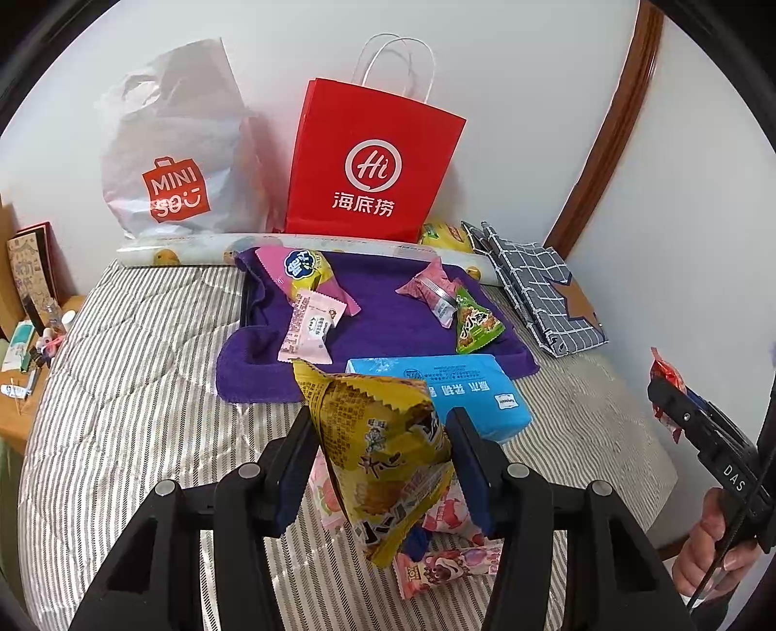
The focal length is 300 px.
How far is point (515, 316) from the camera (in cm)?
49.3
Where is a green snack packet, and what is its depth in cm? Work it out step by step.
Position in the image: (473, 325)
Edge pixels: (456, 318), (497, 317)
Apparent size = sqrt((497 - 456)**2 + (318 - 317)**2) = 41 px
Real size ~ 5.0 cm
Distance from the camera = focal length * real size / apparent size = 300 * 5.0 / 41 = 36.6 cm
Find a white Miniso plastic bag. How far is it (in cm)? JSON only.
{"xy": [175, 155], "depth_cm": 24.5}
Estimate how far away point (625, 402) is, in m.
0.411
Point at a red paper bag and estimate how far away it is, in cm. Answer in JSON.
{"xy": [373, 164], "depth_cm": 38.4}
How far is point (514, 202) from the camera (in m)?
0.610
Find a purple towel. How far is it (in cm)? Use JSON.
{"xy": [388, 320], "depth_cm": 37.4}
